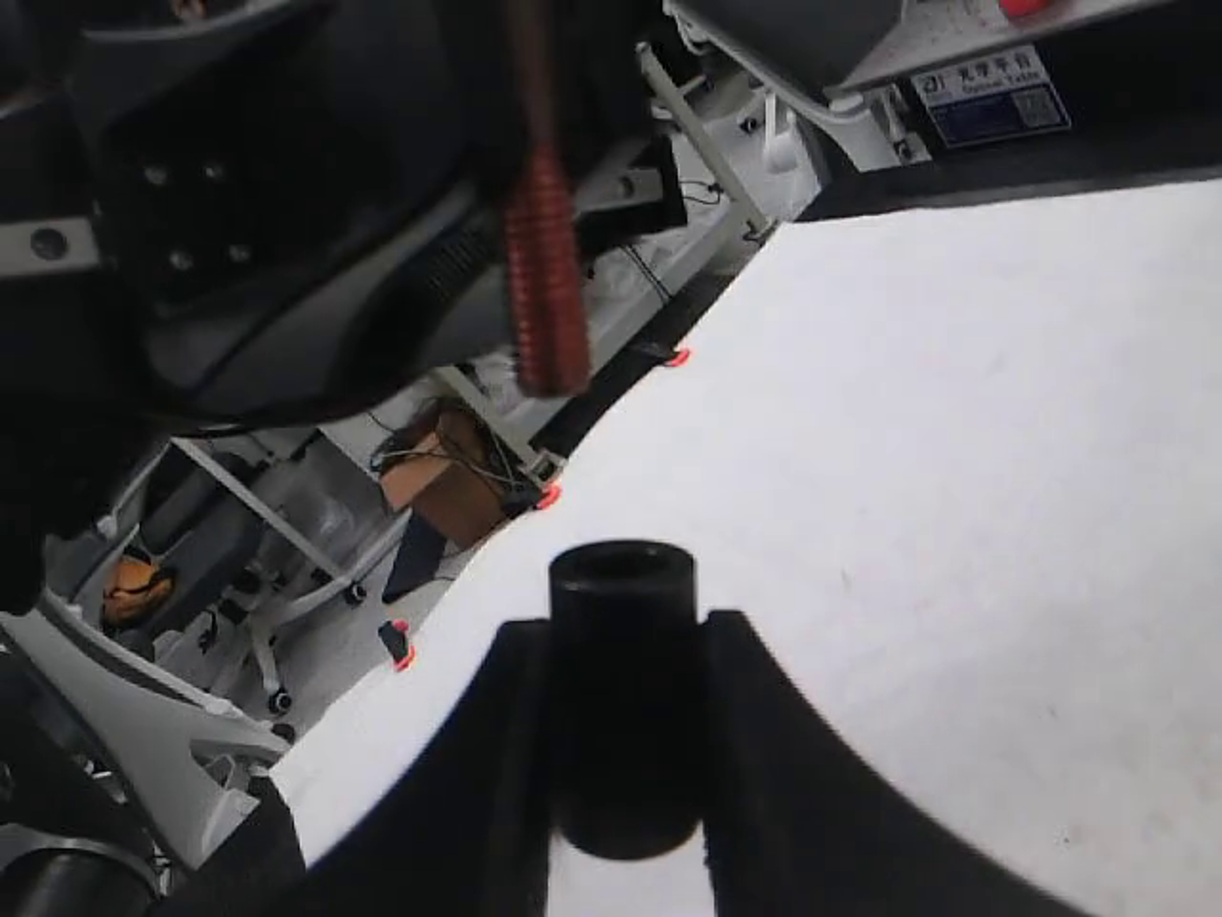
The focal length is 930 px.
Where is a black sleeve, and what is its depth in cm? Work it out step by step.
Pixel: (621, 707)
Opposite edges: (623, 541), (634, 859)
Size in the image = sqrt((634 - 623)^2 + (859 - 541)^2) = 318 px
Physical size ≈ 3.7 cm
Distance = focal length * physical size / size in the image = 930 * 3.7 / 318 = 10.8 cm
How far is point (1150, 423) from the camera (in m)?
0.398
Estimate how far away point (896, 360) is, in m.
0.550
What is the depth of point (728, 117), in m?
3.361
